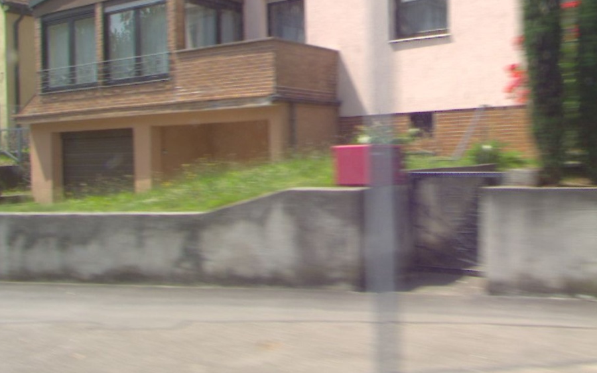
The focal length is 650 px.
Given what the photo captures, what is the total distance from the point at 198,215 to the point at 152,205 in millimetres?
791

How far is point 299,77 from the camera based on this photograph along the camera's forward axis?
39.2ft

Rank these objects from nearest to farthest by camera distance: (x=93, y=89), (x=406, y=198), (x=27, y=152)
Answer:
(x=406, y=198) → (x=93, y=89) → (x=27, y=152)

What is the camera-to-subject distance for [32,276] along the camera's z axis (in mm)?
7355

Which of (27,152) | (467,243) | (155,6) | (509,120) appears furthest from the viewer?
(27,152)

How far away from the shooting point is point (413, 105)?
11780 millimetres

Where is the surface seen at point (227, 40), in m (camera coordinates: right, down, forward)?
(-1.48, -3.05, 14.49)

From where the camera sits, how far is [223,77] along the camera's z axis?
12265 millimetres

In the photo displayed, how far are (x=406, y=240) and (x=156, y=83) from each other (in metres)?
8.26

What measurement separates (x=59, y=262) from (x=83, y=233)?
415 mm

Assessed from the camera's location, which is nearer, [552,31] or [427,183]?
[552,31]

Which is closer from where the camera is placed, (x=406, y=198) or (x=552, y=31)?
(x=552, y=31)

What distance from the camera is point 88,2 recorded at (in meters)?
14.7

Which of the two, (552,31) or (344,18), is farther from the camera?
(344,18)

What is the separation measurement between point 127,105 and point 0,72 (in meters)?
9.00

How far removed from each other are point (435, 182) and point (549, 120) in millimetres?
1846

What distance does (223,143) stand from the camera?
49.9 ft

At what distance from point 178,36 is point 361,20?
354 cm

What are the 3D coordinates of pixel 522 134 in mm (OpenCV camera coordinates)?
(3740, -838, 10456)

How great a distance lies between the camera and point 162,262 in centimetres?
679

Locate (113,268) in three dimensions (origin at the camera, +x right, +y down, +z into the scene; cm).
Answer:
(-180, 78, 700)

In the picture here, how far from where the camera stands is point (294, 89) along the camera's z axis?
11.9m

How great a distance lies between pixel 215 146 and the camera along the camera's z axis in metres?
15.4
